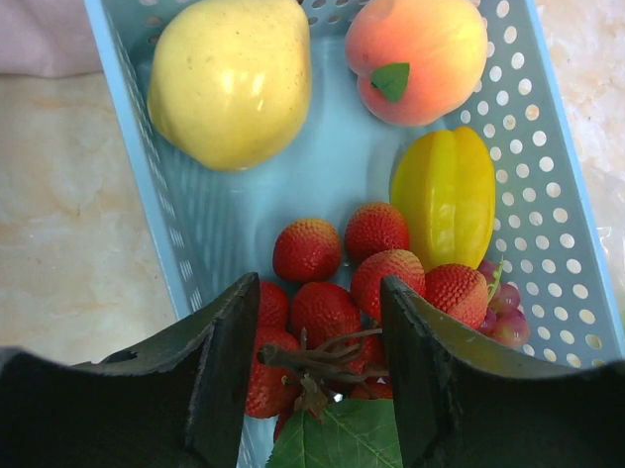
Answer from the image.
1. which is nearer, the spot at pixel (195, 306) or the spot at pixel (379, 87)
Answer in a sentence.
Looking at the spot at pixel (195, 306) and the spot at pixel (379, 87), the camera sits closer to the spot at pixel (195, 306).
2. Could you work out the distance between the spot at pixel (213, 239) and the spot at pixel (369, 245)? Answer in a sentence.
From the spot at pixel (213, 239) to the spot at pixel (369, 245) it is 8.9 cm.
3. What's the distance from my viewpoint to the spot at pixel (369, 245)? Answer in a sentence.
Along the camera's viewing axis, the spot at pixel (369, 245) is 21.7 cm out.
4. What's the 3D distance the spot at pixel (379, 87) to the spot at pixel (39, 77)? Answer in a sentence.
A string stretched from the spot at pixel (379, 87) to the spot at pixel (39, 77) would measure 17.9 cm.
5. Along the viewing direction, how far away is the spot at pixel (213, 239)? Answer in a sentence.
Measured from the camera, the spot at pixel (213, 239) is 22.2 cm away.
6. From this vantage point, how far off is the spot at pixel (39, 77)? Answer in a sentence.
The depth of the spot at pixel (39, 77) is 20.3 cm.
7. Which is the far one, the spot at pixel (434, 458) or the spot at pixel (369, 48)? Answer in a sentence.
Ranking the spot at pixel (434, 458) and the spot at pixel (369, 48) by depth, the farther comes out as the spot at pixel (369, 48).
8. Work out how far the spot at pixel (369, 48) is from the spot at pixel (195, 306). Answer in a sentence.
From the spot at pixel (369, 48) to the spot at pixel (195, 306) it is 15.5 cm.
